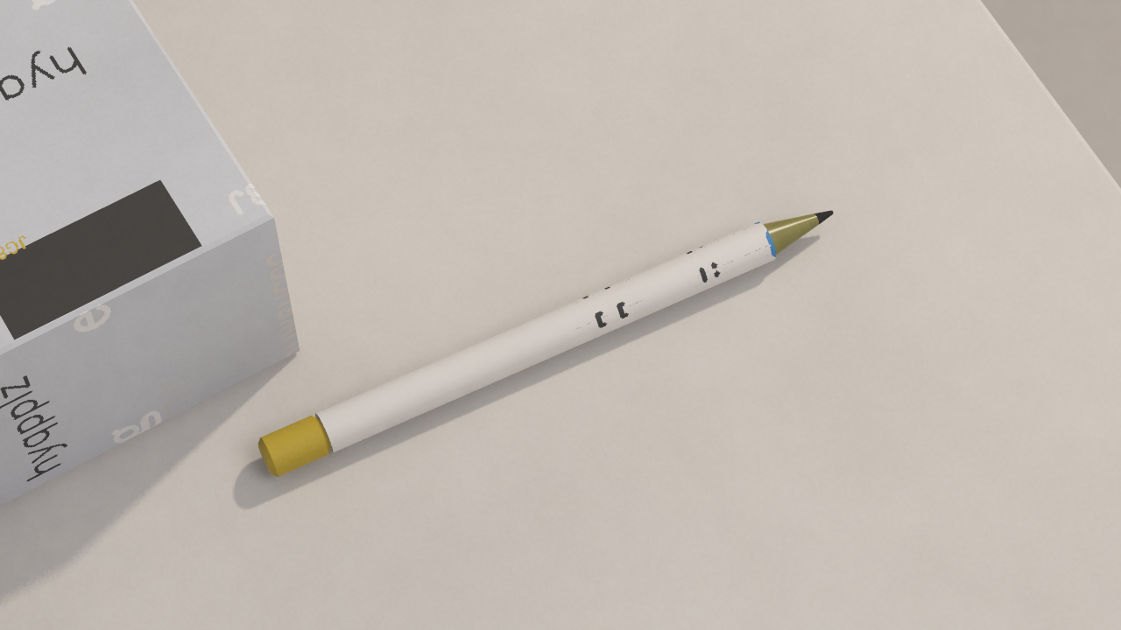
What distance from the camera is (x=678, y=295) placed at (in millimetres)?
523

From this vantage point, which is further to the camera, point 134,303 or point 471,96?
point 471,96

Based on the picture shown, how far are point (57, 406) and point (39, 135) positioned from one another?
53 mm

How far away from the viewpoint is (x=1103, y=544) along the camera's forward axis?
50.1 centimetres

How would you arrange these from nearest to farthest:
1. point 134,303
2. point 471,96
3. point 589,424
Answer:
point 134,303
point 589,424
point 471,96

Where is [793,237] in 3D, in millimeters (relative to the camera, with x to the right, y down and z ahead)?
(49, -16, 530)

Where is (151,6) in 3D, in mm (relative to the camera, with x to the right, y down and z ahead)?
(-93, -70, 567)

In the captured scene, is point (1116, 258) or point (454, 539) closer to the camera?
point (454, 539)

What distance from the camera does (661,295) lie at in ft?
1.710

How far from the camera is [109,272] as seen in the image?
1.541ft

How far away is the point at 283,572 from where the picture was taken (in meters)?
0.498

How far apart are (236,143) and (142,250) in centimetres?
8.1

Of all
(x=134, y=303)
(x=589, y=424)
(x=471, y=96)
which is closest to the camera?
(x=134, y=303)

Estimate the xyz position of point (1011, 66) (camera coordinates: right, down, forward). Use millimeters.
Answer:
(101, -56, 559)

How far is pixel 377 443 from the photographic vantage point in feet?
1.682

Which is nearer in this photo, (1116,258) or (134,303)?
(134,303)

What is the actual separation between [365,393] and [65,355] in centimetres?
6.5

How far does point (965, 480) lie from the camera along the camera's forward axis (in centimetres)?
50.8

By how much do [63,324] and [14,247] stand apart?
0.019 metres

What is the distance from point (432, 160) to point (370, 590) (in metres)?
0.102

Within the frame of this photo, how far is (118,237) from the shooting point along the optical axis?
474 mm

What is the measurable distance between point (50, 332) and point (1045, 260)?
0.689 feet

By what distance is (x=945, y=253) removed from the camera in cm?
53.5
